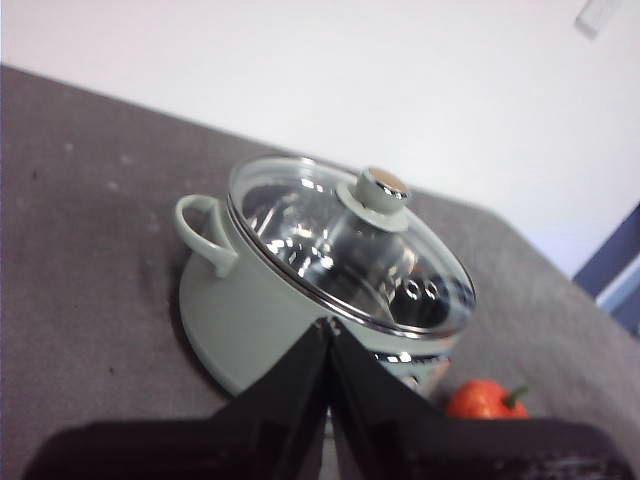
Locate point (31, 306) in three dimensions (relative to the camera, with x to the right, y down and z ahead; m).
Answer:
(-0.228, 0.051, 0.352)

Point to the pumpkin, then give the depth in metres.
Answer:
(485, 398), 0.448 metres

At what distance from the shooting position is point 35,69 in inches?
26.06

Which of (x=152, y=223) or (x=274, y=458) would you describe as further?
(x=152, y=223)

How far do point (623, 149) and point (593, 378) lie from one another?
2.881ft

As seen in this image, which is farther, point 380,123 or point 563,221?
point 563,221

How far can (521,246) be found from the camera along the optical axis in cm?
109.5

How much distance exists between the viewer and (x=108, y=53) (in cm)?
68.3

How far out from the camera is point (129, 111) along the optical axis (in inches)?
27.79

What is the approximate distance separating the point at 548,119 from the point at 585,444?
1.211 metres

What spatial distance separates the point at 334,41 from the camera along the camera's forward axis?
31.27 inches

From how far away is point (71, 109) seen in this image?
62.9 cm

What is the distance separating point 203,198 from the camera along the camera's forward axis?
14.15 inches

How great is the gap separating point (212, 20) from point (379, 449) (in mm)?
759

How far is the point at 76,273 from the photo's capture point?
1.306 ft

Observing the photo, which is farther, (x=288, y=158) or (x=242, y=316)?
(x=288, y=158)

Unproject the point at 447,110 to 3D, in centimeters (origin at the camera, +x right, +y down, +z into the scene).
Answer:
(25.9, -28.1, 98.1)

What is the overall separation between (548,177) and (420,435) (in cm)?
135.0
